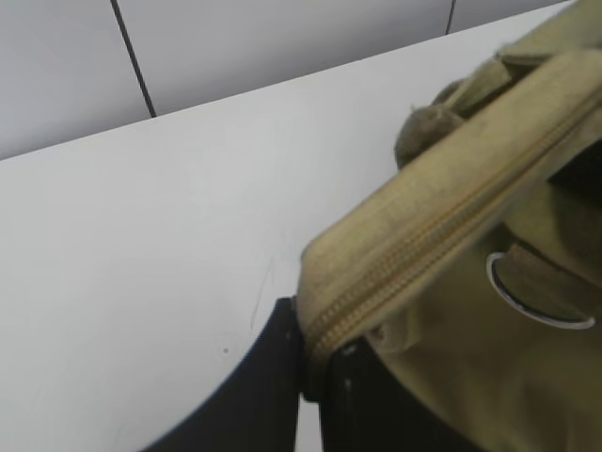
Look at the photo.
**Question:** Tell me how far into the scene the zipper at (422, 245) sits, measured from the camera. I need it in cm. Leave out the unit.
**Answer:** 9.7

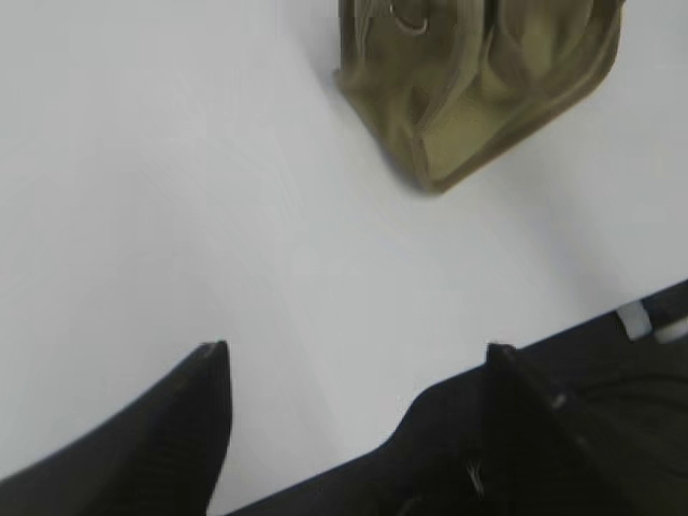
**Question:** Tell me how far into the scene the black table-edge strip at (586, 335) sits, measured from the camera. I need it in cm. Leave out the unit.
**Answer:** 43.0

